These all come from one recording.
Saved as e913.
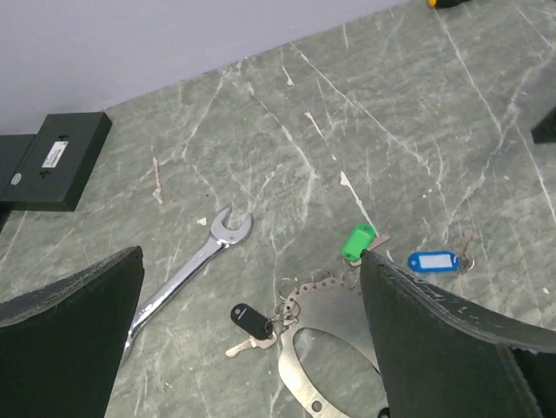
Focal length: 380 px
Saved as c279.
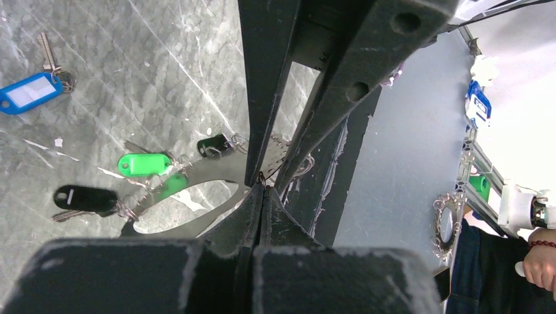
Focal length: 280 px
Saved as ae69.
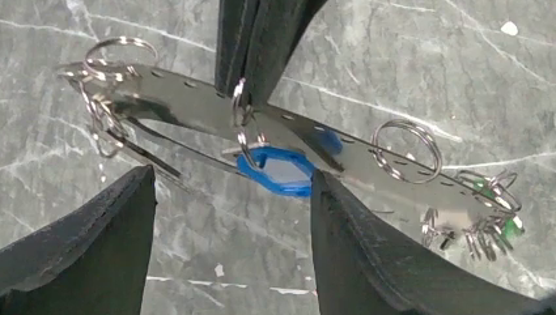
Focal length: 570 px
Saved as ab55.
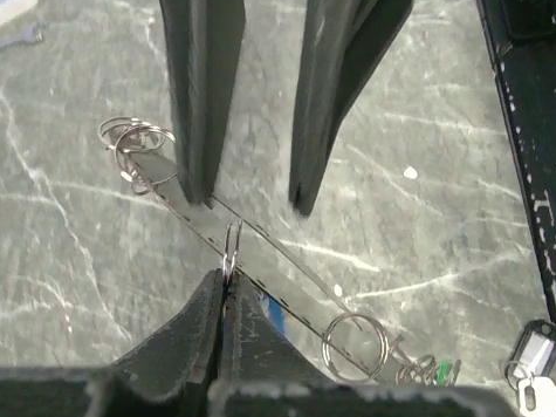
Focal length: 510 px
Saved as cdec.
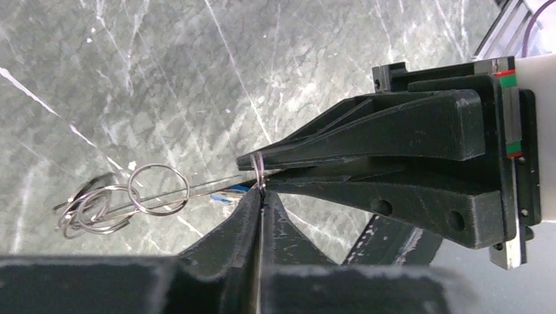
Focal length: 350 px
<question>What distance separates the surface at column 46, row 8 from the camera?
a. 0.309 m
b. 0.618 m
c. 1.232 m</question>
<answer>a. 0.309 m</answer>
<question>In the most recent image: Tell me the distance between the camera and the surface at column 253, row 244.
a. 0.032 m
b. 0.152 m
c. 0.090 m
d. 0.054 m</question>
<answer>c. 0.090 m</answer>
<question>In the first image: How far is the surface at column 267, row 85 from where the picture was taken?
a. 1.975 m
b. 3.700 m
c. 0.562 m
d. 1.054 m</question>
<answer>c. 0.562 m</answer>
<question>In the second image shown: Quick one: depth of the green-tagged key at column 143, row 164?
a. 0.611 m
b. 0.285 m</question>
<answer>b. 0.285 m</answer>
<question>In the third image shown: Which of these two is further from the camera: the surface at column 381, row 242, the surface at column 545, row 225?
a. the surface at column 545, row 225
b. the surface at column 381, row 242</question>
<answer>a. the surface at column 545, row 225</answer>
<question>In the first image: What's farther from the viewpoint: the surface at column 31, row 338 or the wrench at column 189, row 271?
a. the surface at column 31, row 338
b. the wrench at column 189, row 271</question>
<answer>b. the wrench at column 189, row 271</answer>
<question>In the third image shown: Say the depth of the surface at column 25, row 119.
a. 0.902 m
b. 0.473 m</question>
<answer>b. 0.473 m</answer>
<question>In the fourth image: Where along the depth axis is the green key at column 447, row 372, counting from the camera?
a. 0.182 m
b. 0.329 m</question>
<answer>b. 0.329 m</answer>
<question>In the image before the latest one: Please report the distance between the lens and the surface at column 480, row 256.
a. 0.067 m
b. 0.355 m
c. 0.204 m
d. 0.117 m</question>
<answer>b. 0.355 m</answer>
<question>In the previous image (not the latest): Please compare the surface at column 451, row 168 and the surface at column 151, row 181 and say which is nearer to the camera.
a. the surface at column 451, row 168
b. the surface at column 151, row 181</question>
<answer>a. the surface at column 451, row 168</answer>
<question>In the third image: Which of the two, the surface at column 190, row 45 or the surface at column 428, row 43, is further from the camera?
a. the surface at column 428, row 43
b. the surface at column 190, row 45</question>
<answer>b. the surface at column 190, row 45</answer>
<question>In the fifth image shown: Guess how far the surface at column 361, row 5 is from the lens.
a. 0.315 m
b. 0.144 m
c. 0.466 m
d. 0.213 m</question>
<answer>c. 0.466 m</answer>
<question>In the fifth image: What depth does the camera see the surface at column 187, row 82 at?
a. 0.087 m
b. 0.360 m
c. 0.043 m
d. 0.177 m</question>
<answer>b. 0.360 m</answer>
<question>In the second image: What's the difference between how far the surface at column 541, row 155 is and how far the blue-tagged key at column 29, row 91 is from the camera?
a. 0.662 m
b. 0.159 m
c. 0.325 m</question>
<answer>a. 0.662 m</answer>
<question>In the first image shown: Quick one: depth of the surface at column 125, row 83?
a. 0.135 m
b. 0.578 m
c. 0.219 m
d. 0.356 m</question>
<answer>b. 0.578 m</answer>
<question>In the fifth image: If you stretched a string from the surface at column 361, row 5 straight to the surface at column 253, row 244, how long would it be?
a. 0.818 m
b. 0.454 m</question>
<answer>b. 0.454 m</answer>
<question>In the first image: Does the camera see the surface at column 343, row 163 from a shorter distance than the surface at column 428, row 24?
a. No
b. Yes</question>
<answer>b. Yes</answer>
